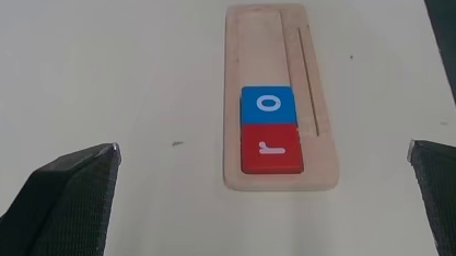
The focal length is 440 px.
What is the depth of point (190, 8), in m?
0.340
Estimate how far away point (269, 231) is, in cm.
20.7
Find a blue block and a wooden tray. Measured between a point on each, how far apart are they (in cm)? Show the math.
Blue block: pixel (265, 104), depth ≈ 25.3 cm
Wooden tray: pixel (269, 49), depth ≈ 29.9 cm
Gap in the image plane ≈ 4.0 cm
Depth gap = 29.9 − 25.3 = 4.6 cm
Distance = √(gap in the image plane² + depth gap²) = √(4.0² + 4.6²) = 6.1 cm
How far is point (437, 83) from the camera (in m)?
0.272
